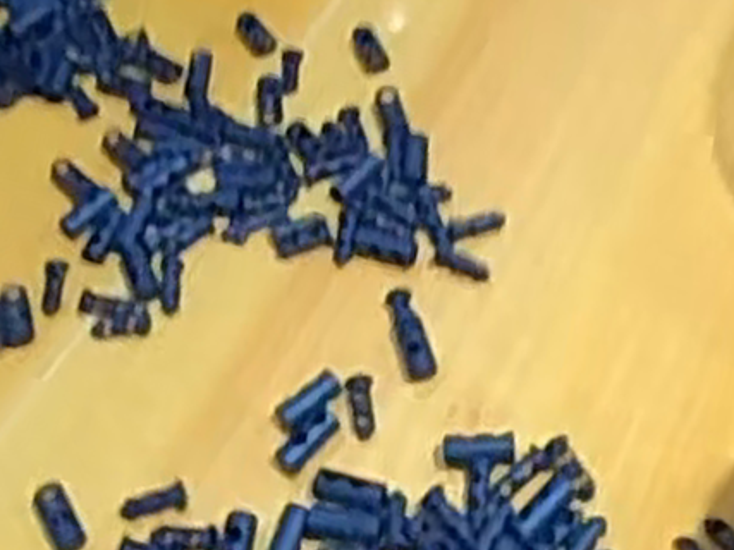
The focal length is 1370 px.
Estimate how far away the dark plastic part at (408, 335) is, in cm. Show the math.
Edges: (392, 289), (425, 381)
Physical span ≈ 2.7 cm
Span in pixels = √((425 − 392)² + (381 − 289)²) = 98 px
Distance from the camera = focal length × physical span ÷ span in pixels = 1370 × 2.7 ÷ 98 = 37.7 cm
